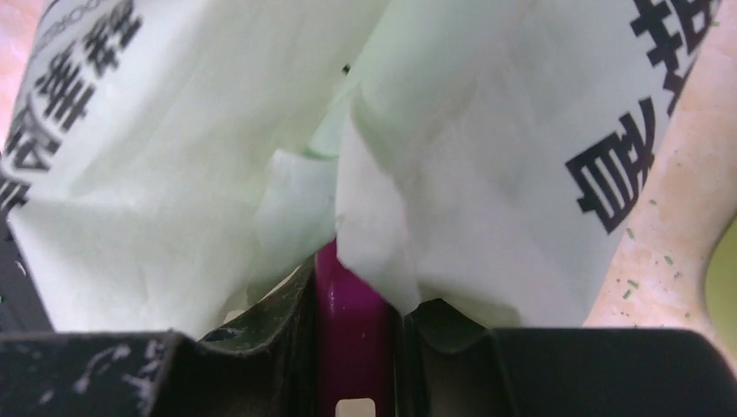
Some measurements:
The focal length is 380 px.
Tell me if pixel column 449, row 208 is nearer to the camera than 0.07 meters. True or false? False
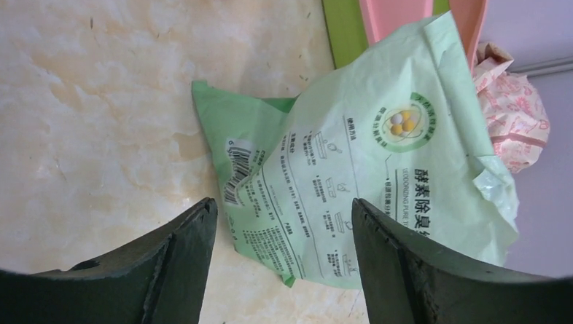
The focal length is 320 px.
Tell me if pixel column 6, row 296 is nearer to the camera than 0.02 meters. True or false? False
